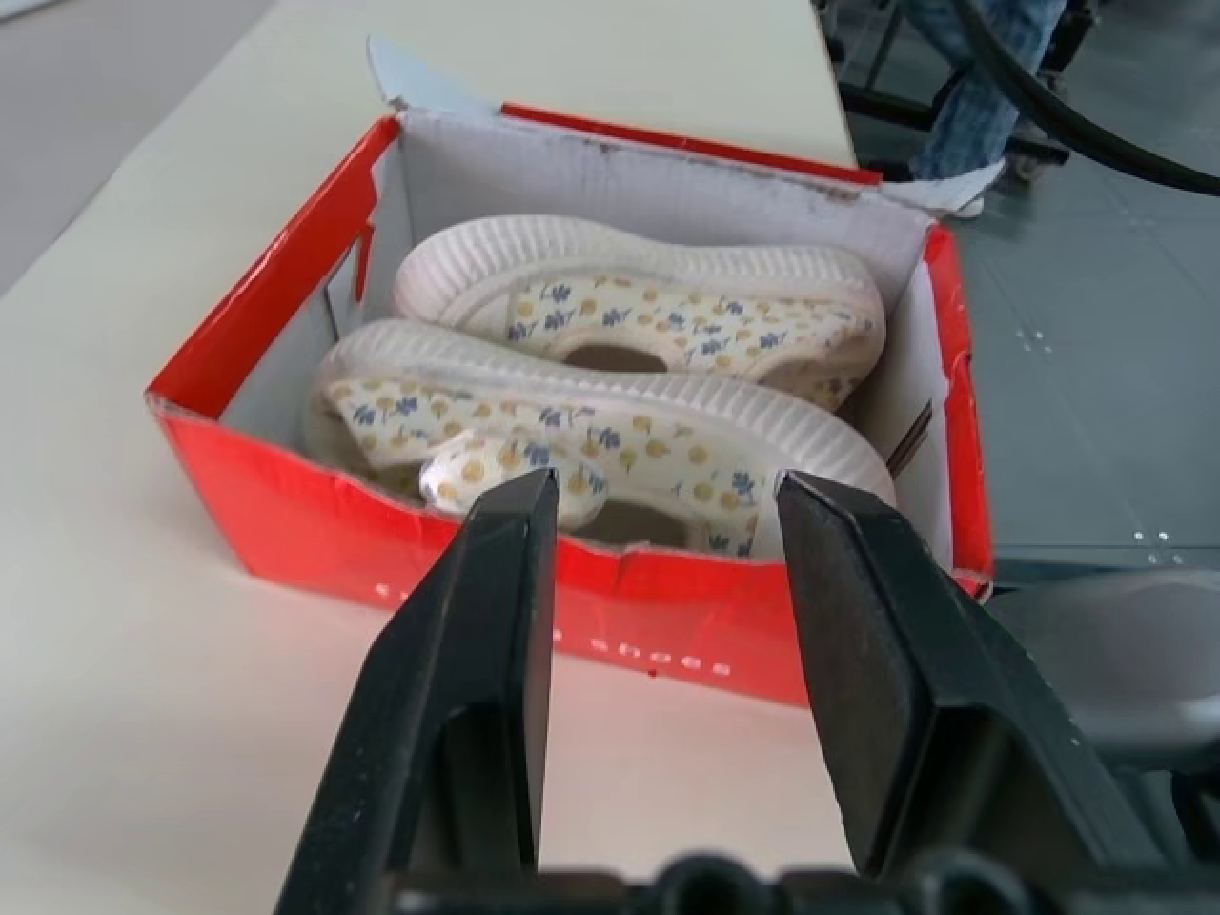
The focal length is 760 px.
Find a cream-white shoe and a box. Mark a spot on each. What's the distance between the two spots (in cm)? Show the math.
Cream-white shoe: at (553, 286), depth ~ 22.7 cm
Box: at (706, 620), depth ~ 18.9 cm
Gap in the image plane ~ 10.1 cm
Depth gap = 22.7 - 18.9 = 3.8 cm
Straight-line distance = sqrt(gap in the image plane**2 + depth gap**2) = sqrt(10.1**2 + 3.8**2) = 10.8 cm
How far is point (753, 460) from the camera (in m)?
0.19
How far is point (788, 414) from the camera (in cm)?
19.2
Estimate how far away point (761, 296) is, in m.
0.24
